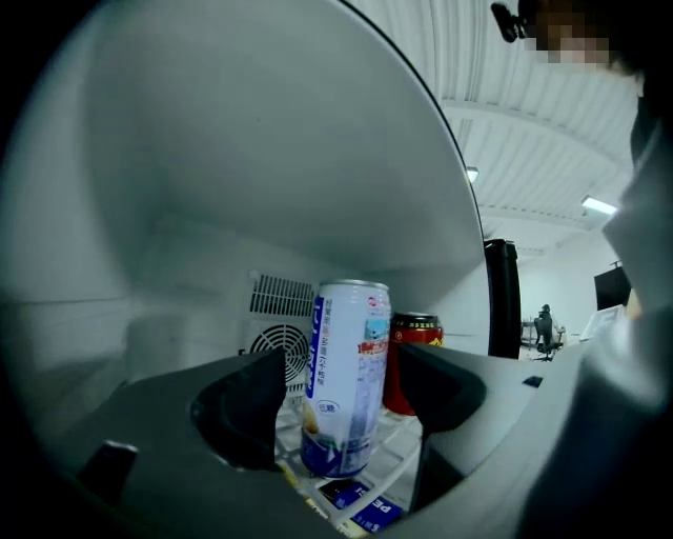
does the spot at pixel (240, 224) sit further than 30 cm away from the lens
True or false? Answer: False
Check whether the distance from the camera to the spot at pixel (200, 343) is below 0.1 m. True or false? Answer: False
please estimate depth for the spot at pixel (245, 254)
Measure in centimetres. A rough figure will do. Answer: 20
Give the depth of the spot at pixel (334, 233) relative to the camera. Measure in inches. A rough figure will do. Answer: 7
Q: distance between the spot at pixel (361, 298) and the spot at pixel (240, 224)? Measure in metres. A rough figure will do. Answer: 0.16
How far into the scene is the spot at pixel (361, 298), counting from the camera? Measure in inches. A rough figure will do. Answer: 4
